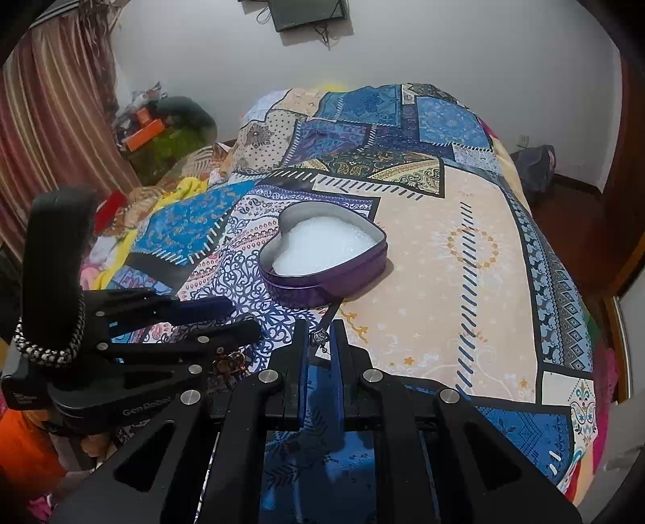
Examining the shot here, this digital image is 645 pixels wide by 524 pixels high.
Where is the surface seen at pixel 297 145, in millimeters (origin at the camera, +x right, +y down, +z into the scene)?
(-43, -307, 582)

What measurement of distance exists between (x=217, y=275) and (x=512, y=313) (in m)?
0.260

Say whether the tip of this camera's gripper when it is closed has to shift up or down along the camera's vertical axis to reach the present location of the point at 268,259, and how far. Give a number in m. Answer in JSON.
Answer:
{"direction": "up", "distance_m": 0.042}

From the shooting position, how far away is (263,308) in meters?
0.194

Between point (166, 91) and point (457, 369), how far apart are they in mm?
2246

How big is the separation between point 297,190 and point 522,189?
54.7 centimetres

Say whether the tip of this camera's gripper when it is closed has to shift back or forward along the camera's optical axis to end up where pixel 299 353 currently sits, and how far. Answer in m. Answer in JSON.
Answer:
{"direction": "back", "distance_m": 0.038}

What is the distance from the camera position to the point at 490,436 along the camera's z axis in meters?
0.043

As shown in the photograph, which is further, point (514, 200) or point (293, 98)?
point (293, 98)

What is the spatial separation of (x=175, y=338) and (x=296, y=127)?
604mm

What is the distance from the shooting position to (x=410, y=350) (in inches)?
5.77

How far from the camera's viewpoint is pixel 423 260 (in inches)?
7.95

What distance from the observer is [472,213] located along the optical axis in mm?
230

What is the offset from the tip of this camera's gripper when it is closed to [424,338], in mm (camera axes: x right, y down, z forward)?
(74, 12, 23)

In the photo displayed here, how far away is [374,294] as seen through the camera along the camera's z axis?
7.37 inches

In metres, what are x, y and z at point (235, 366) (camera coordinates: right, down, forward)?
(-0.054, 0.068, 0.154)

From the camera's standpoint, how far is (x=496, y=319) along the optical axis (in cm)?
14.9

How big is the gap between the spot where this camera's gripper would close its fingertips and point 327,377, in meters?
0.031

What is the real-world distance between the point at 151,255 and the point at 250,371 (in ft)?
0.701

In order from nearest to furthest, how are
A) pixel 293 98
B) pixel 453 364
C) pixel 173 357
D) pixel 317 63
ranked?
pixel 173 357 → pixel 453 364 → pixel 293 98 → pixel 317 63

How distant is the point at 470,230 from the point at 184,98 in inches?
72.29

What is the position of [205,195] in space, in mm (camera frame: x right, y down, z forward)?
(-173, -113, 359)

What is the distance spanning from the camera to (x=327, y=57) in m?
1.025

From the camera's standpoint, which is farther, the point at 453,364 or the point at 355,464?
the point at 453,364

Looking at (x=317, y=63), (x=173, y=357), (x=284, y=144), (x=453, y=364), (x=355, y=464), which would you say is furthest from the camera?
(x=317, y=63)

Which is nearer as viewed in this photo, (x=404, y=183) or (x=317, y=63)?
(x=404, y=183)

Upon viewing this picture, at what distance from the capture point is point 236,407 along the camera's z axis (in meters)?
0.061
